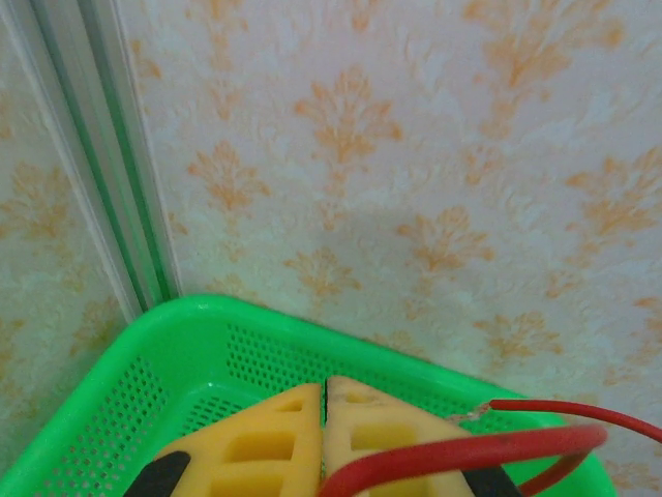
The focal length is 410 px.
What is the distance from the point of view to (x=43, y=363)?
282 millimetres

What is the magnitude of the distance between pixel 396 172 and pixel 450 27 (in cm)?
7.6

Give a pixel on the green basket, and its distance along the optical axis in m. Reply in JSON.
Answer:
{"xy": [207, 321], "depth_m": 0.343}

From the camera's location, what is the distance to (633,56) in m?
0.158

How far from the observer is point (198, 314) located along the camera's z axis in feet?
1.112

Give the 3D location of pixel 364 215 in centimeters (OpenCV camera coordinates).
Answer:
(2.4, -2.1, 25.2)

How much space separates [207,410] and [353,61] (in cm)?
32.4

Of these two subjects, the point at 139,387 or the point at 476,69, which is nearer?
the point at 476,69

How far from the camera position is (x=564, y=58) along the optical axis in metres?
0.165

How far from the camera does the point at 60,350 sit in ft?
0.964

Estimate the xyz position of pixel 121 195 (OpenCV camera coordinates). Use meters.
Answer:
(-0.137, -0.036, 0.271)

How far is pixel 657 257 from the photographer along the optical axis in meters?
0.209

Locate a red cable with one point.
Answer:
[465,454]

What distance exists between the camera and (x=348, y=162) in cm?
23.0

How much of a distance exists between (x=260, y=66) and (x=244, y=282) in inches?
7.04

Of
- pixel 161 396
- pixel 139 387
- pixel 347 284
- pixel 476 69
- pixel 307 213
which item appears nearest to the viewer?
pixel 476 69

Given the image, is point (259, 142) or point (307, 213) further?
point (307, 213)

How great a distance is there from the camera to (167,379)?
353 millimetres

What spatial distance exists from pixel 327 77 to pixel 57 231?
0.196 metres
